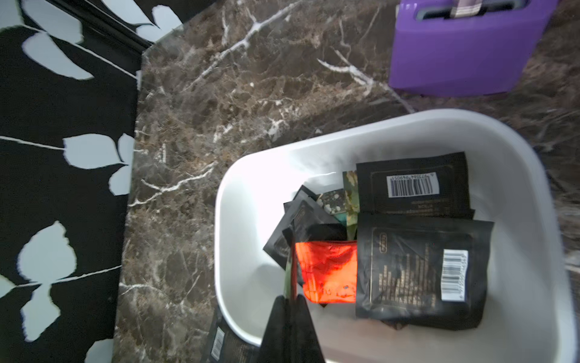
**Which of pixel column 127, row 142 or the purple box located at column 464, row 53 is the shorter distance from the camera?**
The purple box located at column 464, row 53.

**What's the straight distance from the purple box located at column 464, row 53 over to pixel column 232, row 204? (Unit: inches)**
It's about 9.0 in.

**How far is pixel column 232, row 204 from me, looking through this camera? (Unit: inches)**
It's 8.9 in away.

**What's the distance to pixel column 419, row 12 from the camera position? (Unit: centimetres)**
Close to 14.0 cm.

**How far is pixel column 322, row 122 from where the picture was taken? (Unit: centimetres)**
Maybe 24.1 cm.

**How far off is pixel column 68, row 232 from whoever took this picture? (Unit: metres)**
Roughly 0.409 m.

